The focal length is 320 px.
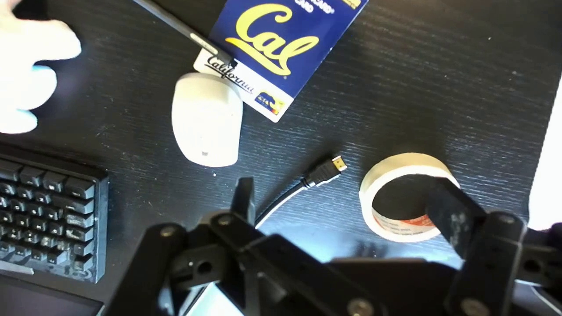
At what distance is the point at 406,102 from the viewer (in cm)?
29.5

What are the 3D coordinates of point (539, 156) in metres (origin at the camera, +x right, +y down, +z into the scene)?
(0.246, -0.003, 0.310)

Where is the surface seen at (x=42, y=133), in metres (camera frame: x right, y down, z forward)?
(-0.258, -0.027, 0.346)

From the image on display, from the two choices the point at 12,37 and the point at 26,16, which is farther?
the point at 26,16

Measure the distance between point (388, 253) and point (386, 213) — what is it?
0.062m

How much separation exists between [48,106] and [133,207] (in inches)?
5.48

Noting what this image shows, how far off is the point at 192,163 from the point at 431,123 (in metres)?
0.244

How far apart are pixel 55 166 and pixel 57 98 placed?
0.239 ft

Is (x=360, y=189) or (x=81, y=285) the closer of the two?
(x=360, y=189)

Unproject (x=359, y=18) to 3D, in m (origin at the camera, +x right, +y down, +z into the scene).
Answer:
(0.063, -0.115, 0.265)

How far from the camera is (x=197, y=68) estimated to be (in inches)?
11.66

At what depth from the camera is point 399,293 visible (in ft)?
0.275

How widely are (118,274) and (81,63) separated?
0.290 meters

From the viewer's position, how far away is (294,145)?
0.326 m

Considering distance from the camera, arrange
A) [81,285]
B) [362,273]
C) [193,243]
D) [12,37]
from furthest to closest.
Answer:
[81,285]
[12,37]
[193,243]
[362,273]

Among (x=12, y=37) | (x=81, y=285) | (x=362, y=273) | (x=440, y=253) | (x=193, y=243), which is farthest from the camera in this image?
(x=81, y=285)

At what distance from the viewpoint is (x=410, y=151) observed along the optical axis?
1.049ft

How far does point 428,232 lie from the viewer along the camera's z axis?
334 millimetres

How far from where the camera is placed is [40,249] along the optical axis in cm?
37.2

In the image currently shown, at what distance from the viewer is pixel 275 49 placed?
11.03 inches

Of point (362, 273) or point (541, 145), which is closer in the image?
point (362, 273)

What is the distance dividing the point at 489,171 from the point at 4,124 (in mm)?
467

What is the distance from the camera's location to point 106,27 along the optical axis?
28.8 cm
